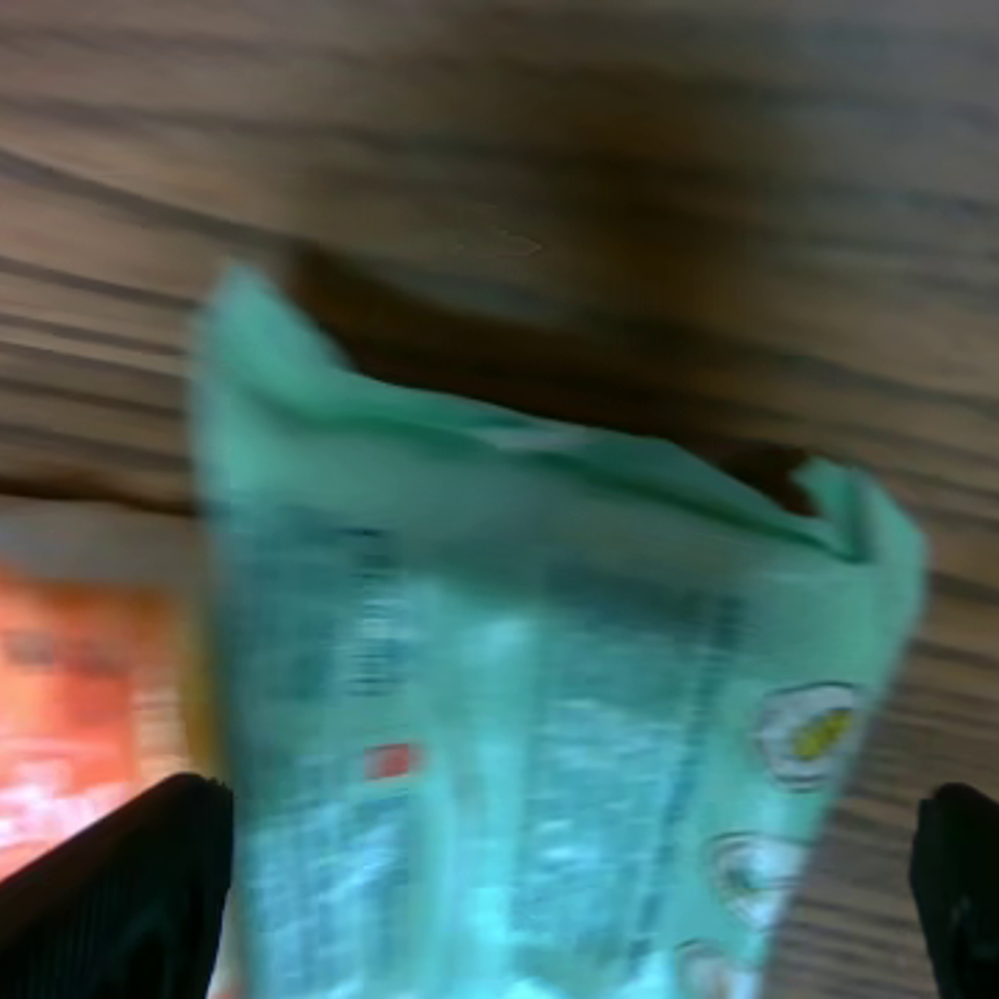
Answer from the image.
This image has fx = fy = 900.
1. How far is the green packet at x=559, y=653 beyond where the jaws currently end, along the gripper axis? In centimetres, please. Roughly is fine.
Approx. 1 cm.
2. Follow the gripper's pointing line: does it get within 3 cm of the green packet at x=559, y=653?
yes
